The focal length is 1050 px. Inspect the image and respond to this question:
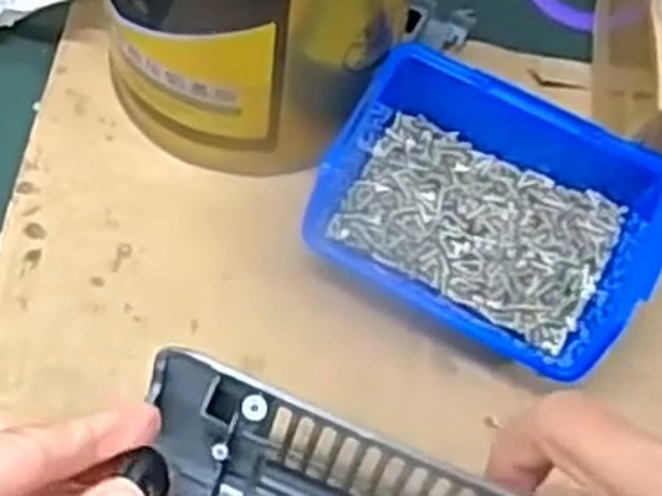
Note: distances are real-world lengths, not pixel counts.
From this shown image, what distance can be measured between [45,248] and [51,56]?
0.287 feet

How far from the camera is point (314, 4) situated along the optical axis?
0.357m

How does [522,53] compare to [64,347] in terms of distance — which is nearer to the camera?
[64,347]

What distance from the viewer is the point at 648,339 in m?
0.405

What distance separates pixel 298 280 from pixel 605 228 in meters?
0.111

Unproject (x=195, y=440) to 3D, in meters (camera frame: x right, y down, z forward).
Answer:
(-0.043, 0.061, 0.337)

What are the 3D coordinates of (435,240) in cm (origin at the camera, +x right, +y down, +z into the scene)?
(3.8, -0.3, 39.6)

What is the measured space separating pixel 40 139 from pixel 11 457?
166 mm

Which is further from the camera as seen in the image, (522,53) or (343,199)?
(522,53)

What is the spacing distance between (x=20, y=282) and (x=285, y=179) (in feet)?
0.356

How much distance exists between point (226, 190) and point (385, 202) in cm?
6.1

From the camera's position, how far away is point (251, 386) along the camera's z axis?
0.322m

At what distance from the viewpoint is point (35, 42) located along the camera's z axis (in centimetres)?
42.6

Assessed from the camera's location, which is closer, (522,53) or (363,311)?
(363,311)

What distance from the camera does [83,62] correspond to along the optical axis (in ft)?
1.393

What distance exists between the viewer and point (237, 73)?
0.357 m

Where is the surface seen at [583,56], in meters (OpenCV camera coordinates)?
(0.105, -0.080, 0.452)

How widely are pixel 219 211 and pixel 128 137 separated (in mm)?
50

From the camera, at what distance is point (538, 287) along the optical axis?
393mm

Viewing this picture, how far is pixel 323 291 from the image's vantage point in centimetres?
39.6

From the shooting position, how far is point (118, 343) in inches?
14.94
